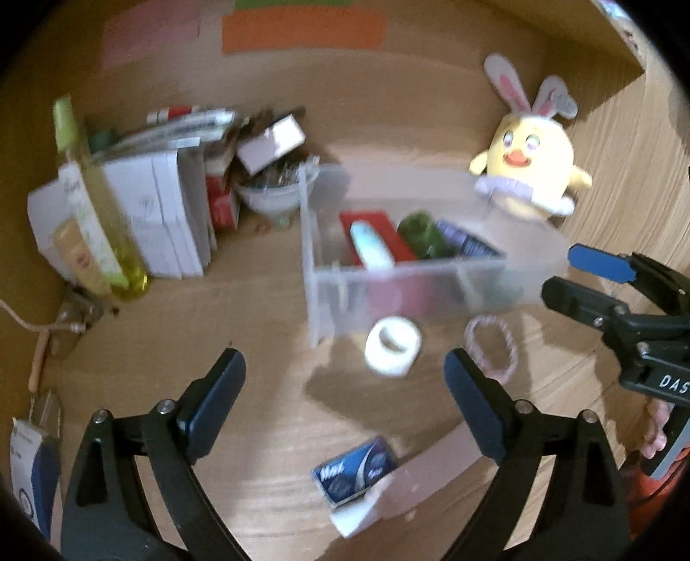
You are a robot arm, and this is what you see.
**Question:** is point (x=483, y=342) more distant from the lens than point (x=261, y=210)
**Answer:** no

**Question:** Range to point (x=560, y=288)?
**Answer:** The estimated depth of point (x=560, y=288) from the camera is 10.6 cm.

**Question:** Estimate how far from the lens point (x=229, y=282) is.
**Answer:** Point (x=229, y=282) lies at roughly 24.4 cm from the camera.

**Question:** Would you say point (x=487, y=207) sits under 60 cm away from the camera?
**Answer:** yes

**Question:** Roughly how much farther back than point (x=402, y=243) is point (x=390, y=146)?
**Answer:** Behind point (x=402, y=243), at a greater camera distance, sits point (x=390, y=146), by 11.8 cm.

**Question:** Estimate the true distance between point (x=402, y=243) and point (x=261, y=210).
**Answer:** Between point (x=402, y=243) and point (x=261, y=210), the distance is 16.7 cm.

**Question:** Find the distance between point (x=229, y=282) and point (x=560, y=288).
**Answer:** The distance of point (x=229, y=282) from point (x=560, y=288) is about 26.6 cm.

